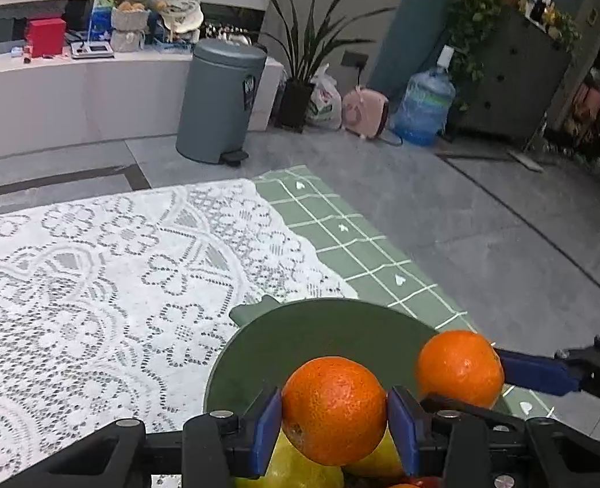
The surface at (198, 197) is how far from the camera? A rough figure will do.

0.50 m.

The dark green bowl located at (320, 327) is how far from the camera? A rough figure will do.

0.29 m.

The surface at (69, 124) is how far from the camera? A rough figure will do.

1.30 m.

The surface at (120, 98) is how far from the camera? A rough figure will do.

1.36 m.

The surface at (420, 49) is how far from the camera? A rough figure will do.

2.30 m.

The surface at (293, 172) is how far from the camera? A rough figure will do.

0.64 m.

